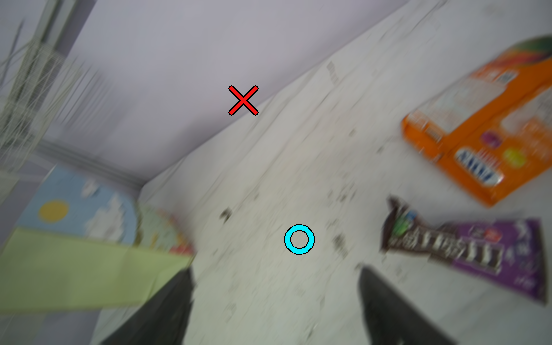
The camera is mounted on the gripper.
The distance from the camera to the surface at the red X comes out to 22.1 inches.
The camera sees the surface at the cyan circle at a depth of 12.0 inches.
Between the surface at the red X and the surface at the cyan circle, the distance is 15.9 inches.
